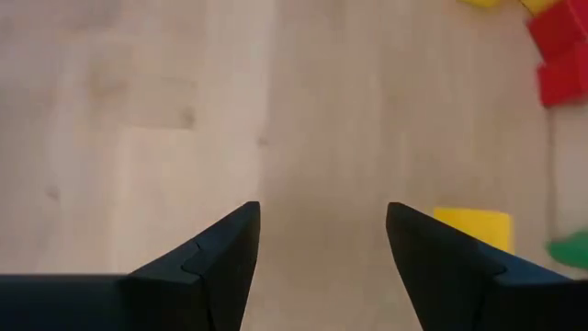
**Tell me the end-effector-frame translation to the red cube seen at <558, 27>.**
15.4 cm right / 7.6 cm up / 10.9 cm forward

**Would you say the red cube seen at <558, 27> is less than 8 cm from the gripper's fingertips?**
Nope

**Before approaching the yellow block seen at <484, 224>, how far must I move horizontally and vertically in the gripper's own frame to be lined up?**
9.1 cm right / 2.7 cm down

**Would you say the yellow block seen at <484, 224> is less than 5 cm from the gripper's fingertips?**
Nope

